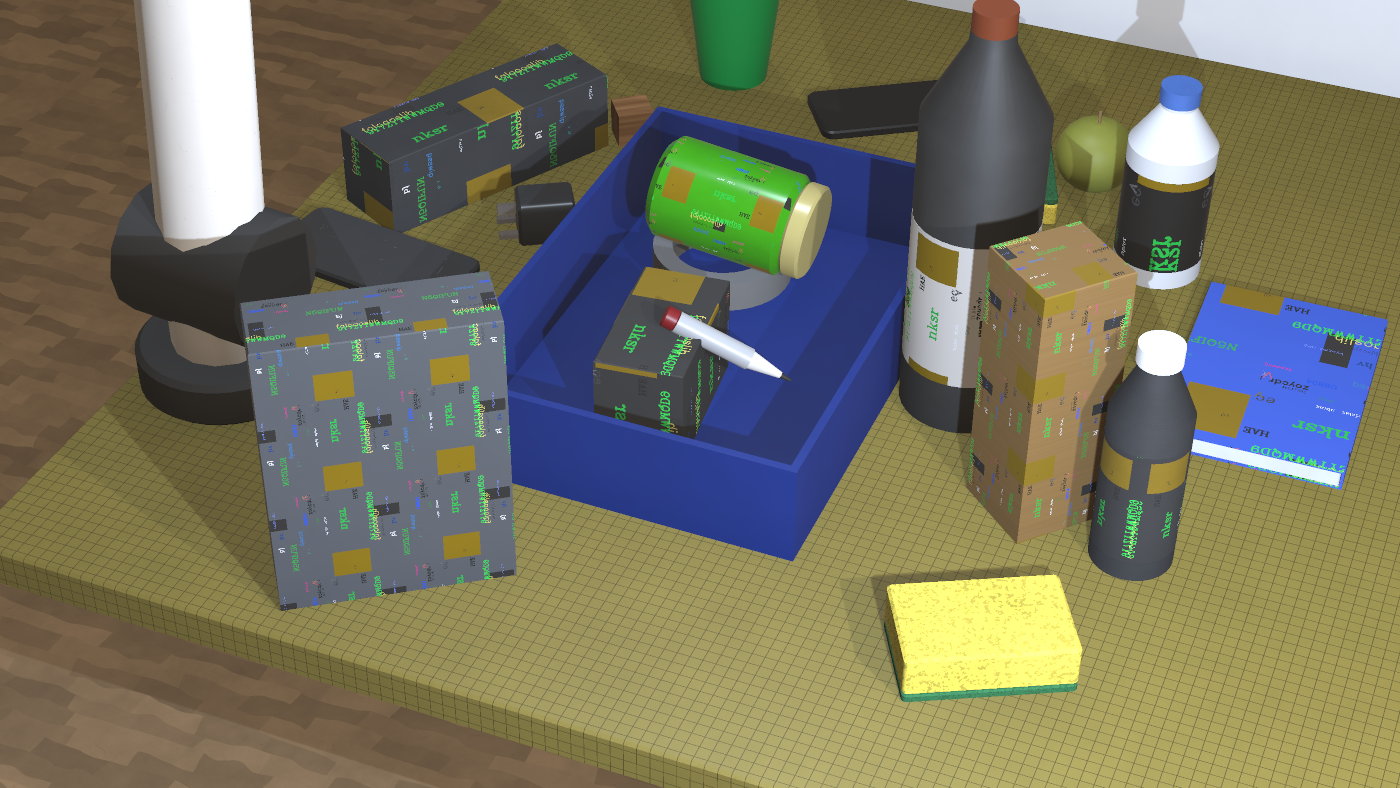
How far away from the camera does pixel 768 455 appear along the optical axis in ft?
5.506

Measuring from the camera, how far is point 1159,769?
145.1 cm

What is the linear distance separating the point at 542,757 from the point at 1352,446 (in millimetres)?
1266

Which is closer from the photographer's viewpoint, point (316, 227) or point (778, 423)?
point (778, 423)

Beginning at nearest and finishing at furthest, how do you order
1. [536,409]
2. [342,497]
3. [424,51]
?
[342,497] < [536,409] < [424,51]

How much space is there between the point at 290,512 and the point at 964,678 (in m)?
0.427

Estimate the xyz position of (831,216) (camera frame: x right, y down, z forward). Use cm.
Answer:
(10.2, -13.8, 189.5)

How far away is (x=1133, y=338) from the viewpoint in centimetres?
179.5

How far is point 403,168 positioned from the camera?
1.865 m

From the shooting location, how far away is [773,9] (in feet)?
6.680

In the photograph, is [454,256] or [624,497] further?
[454,256]

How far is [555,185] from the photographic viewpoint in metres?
1.884

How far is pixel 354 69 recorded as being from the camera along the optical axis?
391.1cm

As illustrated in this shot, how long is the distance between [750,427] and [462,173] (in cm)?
36.0

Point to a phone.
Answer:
(868, 109)

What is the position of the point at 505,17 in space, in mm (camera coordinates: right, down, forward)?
(-173, -335, 2171)

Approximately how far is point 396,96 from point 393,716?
4.507ft

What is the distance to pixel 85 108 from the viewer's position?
149.96 inches
